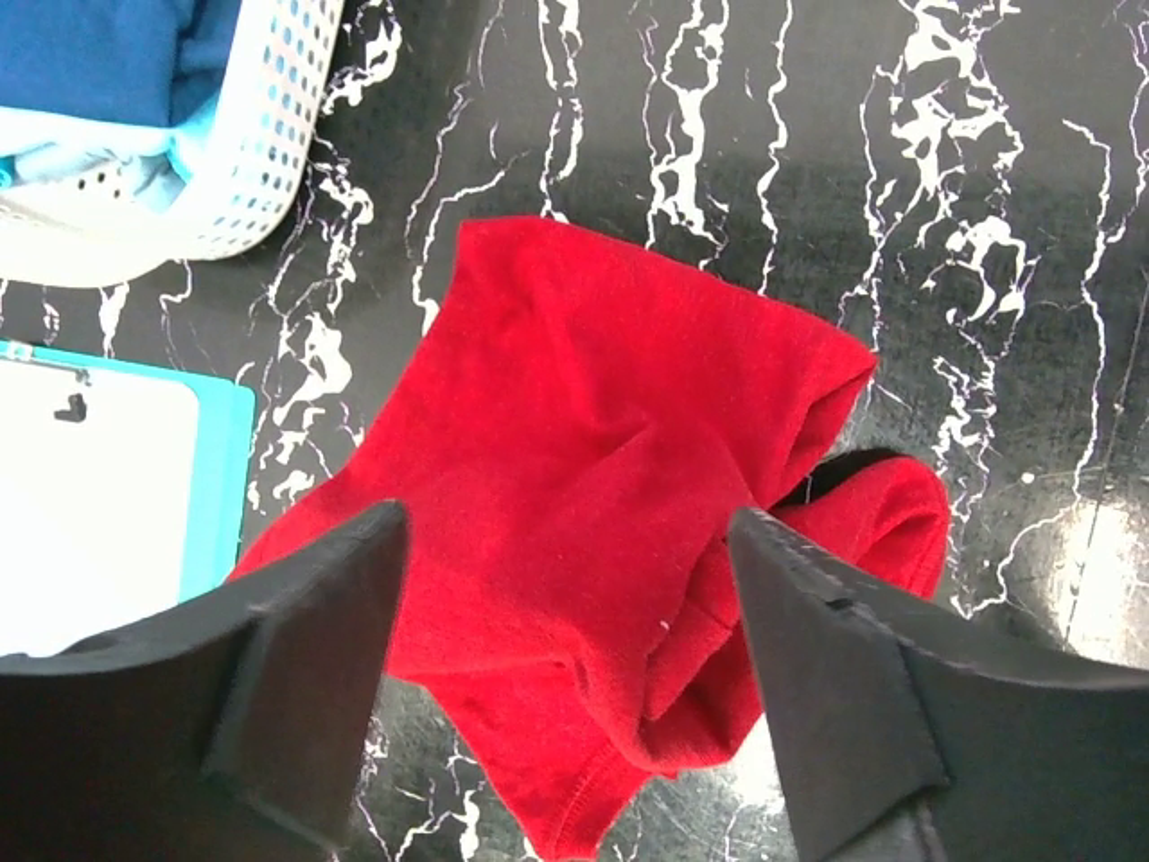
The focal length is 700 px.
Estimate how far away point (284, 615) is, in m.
0.088
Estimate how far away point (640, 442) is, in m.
0.229
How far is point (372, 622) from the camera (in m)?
0.126
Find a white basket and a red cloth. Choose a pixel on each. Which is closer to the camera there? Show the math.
White basket: at (74, 214), depth ≈ 34.7 cm
Red cloth: at (596, 399), depth ≈ 25.4 cm
Depths: 25.4 < 34.7
Closer: red cloth
